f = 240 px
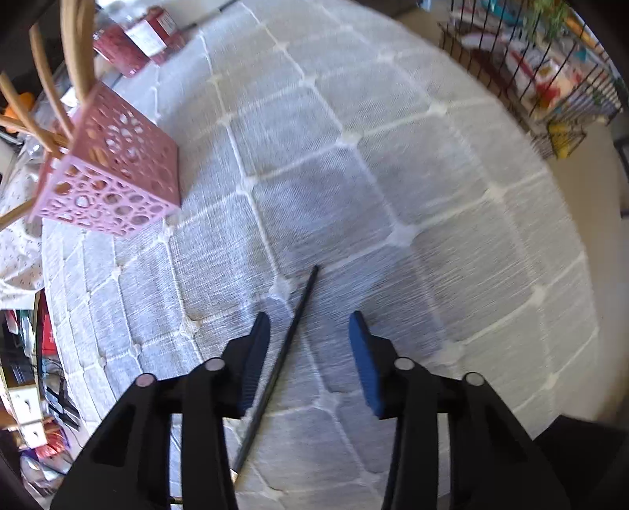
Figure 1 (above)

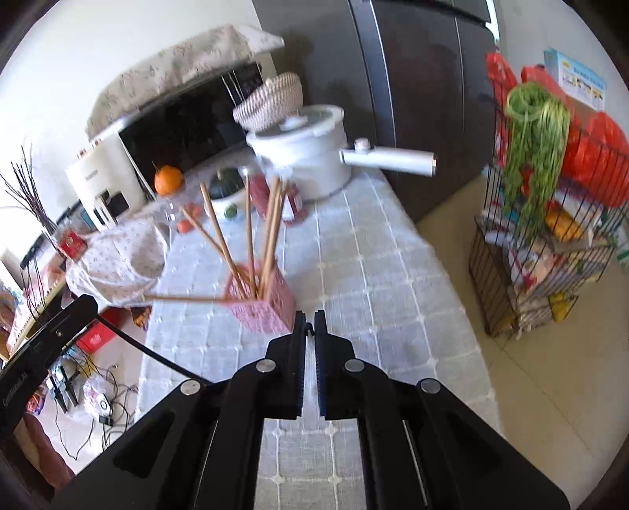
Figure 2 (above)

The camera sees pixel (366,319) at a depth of 35 cm.
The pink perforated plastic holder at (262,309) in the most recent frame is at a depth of 31 cm.
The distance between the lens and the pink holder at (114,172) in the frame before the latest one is 9 cm.
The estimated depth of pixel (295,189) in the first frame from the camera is 14 cm.
